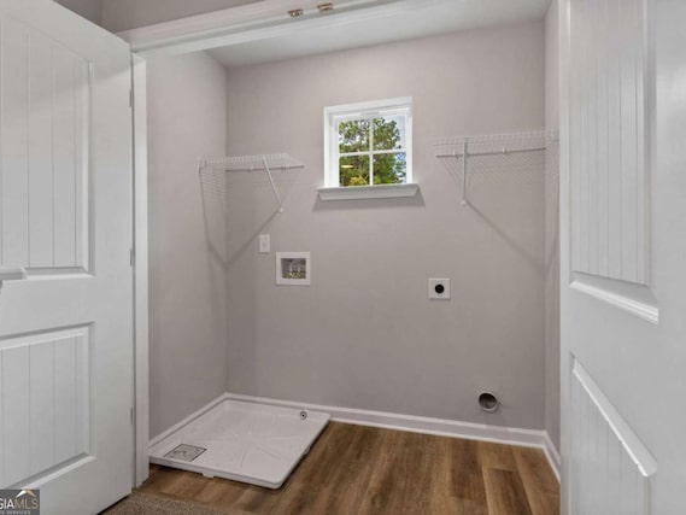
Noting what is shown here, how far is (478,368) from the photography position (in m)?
2.12

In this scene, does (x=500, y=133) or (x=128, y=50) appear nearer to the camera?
(x=128, y=50)

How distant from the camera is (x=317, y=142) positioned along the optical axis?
94.5 inches

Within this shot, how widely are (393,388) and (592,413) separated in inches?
66.4

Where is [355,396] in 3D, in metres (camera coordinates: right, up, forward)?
(0.08, -0.95, 2.34)

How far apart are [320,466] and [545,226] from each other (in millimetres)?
1853

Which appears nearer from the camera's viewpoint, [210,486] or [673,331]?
[673,331]

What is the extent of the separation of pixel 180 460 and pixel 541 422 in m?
2.06

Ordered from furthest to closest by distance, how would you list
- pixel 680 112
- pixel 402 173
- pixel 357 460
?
pixel 402 173 → pixel 357 460 → pixel 680 112

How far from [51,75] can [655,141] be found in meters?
1.81

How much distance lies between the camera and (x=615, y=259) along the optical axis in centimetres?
55

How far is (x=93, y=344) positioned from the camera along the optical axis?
145 centimetres

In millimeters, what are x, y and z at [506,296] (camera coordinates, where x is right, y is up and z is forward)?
(1002, -236, 2074)

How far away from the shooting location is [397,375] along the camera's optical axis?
227cm

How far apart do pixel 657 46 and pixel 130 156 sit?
6.04ft

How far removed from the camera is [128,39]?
5.31 feet

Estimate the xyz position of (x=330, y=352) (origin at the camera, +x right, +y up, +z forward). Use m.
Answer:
(-0.08, -0.66, 2.39)

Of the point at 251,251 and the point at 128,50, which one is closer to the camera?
the point at 128,50

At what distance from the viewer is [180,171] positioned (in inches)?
86.2

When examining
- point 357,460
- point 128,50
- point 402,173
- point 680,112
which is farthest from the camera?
point 402,173

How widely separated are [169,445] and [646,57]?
98.2 inches

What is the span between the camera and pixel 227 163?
2.50 meters

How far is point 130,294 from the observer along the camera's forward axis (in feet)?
5.35
